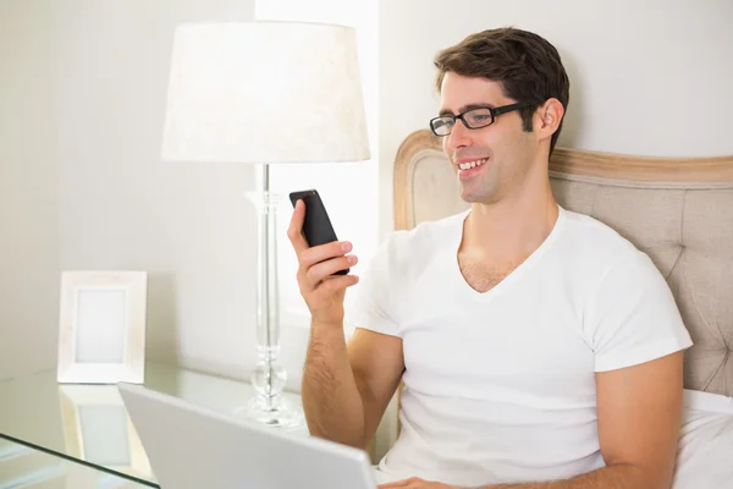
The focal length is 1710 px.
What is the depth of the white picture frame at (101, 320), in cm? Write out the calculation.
Endpoints: (101, 270), (101, 383)
Actual span ≈ 20.0 cm
Span in pixels = 383 − 270 = 113 px
Depth = focal length × actual span / span in pixels = 1710 × 20.0 / 113 = 302.7 cm
